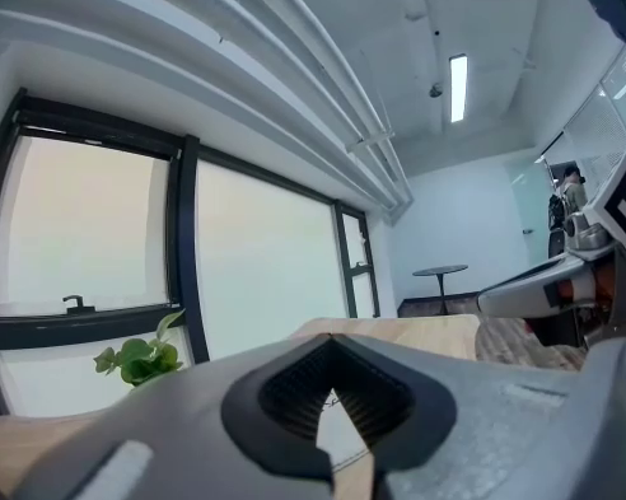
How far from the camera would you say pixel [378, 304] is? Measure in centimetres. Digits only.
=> 273
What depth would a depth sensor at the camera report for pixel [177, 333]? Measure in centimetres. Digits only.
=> 74
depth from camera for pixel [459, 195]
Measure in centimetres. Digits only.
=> 267
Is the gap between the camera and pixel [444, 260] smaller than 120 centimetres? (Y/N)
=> N.
